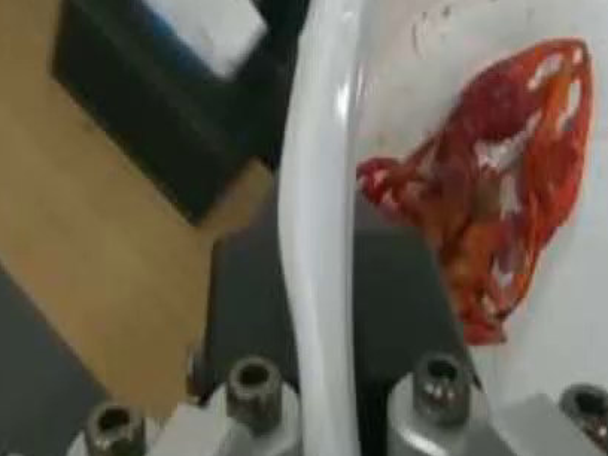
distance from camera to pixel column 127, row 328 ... 62.2 centimetres
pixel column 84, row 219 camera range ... 64.9 centimetres
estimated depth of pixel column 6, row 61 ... 69.0 centimetres
